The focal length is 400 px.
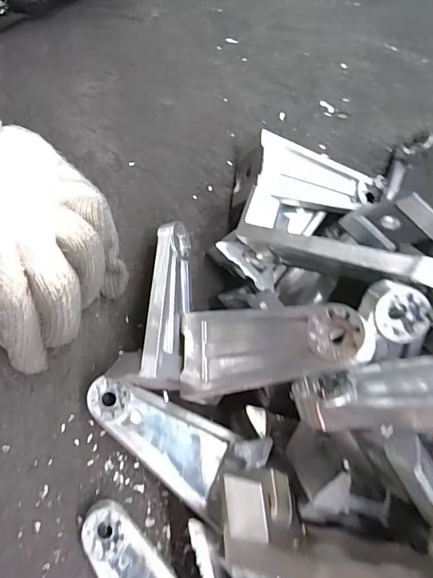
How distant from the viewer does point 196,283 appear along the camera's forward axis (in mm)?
266

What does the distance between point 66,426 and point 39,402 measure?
0.021 meters

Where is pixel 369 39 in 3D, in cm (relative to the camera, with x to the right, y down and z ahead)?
(11.3, -19.6, 30.3)

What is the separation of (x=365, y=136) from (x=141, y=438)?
9.74 inches

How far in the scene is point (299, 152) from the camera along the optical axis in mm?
259

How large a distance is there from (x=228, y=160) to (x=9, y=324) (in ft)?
0.580

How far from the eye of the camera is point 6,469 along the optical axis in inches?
9.19

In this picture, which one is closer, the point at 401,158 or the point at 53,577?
the point at 53,577

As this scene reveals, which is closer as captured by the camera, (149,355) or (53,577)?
(149,355)

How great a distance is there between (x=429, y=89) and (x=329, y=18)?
9.0 centimetres

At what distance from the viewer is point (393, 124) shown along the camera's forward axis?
0.300 metres

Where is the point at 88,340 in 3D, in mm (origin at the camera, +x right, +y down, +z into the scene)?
(-83, 28, 248)

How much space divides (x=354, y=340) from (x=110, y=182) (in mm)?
171

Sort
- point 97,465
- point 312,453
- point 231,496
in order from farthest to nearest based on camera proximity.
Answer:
point 97,465 > point 312,453 > point 231,496

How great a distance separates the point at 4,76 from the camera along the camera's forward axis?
24.3cm

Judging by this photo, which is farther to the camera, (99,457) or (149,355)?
(99,457)

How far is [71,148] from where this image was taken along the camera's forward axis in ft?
0.825

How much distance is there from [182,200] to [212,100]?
8.1cm

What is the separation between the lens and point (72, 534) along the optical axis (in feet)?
0.788

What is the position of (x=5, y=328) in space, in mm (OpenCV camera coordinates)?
(-109, 18, 193)

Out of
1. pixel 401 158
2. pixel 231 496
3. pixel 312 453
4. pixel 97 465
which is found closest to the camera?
pixel 231 496

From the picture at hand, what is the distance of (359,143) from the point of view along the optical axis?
293 millimetres

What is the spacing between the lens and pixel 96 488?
24.4cm
